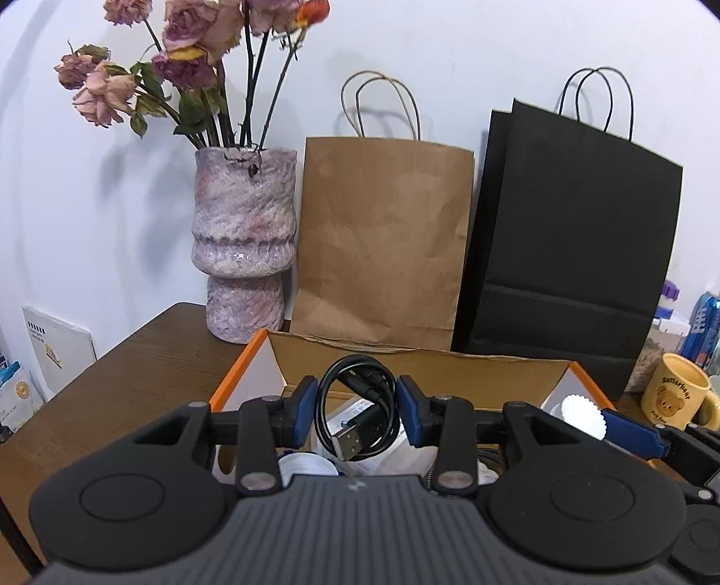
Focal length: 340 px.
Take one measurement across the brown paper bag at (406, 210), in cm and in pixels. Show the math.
Physical size ≈ 20.4 cm
Edge pixels: (301, 201), (468, 216)
Size in pixels = √((468 - 301)² + (216 - 201)²) = 168 px
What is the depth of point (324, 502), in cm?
5.3
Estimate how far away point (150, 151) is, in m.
0.451
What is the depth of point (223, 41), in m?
0.217
